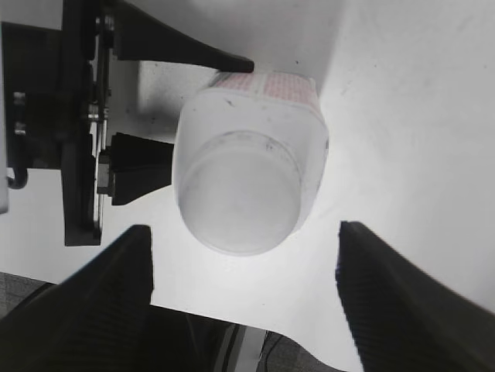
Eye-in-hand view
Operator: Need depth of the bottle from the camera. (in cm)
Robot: 13.4 cm.
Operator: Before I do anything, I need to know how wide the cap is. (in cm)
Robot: 3.7 cm.
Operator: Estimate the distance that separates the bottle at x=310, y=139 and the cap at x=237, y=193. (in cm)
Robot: 3.6 cm.
